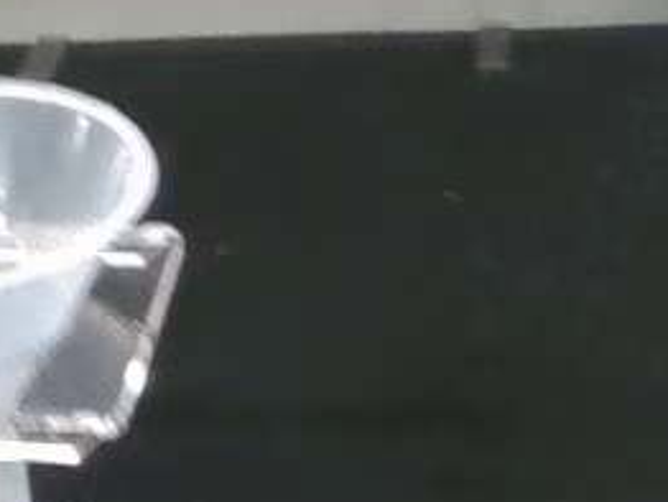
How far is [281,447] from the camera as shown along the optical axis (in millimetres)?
599

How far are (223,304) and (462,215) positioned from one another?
12.1 cm

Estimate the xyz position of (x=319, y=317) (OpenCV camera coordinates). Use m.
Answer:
(-0.006, 0.028, 0.661)

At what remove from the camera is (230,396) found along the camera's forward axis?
2.052ft

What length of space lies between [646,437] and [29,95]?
0.996 feet

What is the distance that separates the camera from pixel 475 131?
0.768 metres

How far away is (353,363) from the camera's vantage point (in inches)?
25.02

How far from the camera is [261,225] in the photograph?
0.719 m

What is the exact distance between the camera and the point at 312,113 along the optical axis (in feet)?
2.599

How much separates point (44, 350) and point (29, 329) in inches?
0.56

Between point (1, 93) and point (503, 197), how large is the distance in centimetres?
37.3

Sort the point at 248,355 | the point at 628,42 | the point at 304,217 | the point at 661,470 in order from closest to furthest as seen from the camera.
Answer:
the point at 661,470, the point at 248,355, the point at 304,217, the point at 628,42

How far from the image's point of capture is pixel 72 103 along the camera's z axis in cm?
37.8

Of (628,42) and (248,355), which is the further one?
(628,42)

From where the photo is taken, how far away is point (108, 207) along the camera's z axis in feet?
1.176

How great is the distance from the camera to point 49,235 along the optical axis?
0.372 metres

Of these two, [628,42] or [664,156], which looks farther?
[628,42]

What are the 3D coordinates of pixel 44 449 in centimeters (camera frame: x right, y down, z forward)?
(-6.5, 4.4, 34.5)

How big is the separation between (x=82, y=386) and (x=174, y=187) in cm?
40.2

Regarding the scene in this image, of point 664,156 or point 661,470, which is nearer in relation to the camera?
point 661,470

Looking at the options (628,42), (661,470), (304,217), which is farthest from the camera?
(628,42)

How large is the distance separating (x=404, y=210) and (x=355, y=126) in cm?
7.8

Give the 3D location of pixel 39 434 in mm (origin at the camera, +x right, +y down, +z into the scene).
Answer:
(-66, 41, 345)
